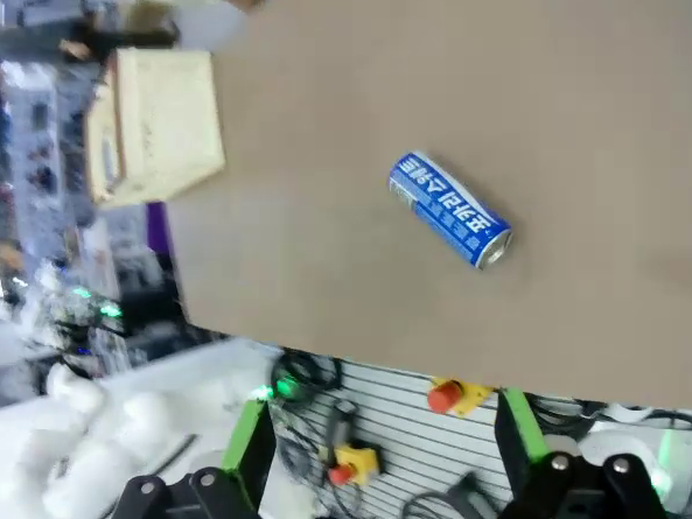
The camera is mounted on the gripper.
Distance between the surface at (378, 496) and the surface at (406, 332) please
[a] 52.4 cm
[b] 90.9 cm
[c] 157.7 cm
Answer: a
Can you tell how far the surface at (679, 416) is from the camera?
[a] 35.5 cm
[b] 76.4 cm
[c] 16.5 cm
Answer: a
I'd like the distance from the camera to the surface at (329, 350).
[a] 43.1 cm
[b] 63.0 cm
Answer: b
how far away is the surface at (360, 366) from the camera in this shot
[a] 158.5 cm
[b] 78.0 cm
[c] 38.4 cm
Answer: b
